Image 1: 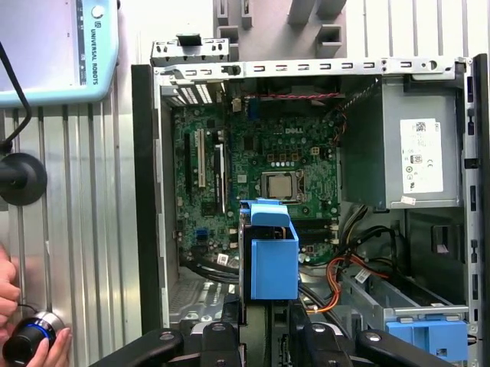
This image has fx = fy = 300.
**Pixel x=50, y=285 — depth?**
48.0 centimetres

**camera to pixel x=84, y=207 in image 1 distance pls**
47.6 centimetres

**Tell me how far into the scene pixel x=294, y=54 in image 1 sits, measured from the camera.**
46.7 centimetres

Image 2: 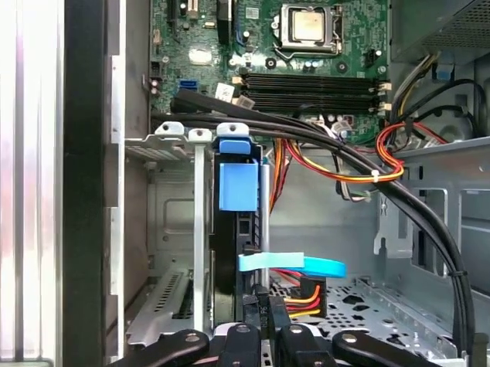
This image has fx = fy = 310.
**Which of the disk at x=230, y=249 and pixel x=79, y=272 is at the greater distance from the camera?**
the disk at x=230, y=249

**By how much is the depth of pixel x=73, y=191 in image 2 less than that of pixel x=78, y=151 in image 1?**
33.0 centimetres

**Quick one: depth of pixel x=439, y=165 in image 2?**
24.5 centimetres

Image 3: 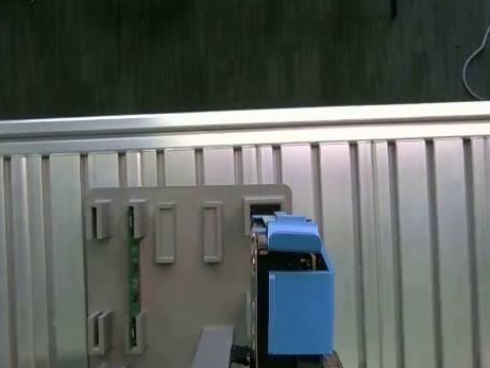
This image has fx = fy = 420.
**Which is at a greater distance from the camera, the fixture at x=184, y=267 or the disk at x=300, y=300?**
the fixture

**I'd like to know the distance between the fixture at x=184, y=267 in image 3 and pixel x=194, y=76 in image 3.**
93.3 centimetres

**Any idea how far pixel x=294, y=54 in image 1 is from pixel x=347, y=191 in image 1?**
22.8 centimetres

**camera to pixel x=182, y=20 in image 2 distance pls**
30.4 centimetres

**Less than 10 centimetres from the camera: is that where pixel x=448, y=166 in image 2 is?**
no

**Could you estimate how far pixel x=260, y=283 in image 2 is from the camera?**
17.6 centimetres

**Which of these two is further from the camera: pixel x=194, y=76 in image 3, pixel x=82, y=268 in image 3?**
pixel x=194, y=76 in image 3

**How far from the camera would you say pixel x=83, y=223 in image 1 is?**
47.7 centimetres

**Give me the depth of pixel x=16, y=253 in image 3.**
43.5 centimetres

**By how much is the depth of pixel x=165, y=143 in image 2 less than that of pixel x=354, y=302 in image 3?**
23.9 centimetres

